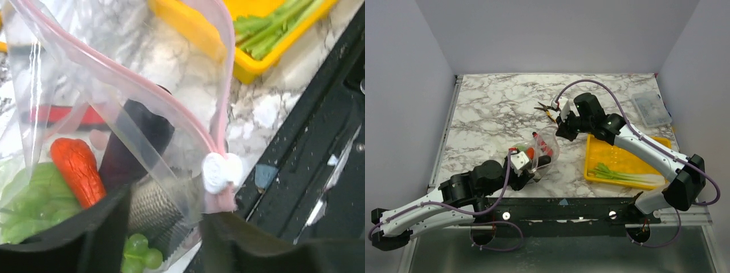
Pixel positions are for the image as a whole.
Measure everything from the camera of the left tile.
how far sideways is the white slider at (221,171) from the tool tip 2.7 cm right.
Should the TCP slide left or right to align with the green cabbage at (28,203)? Left.
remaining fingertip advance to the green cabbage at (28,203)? 4.8 cm.
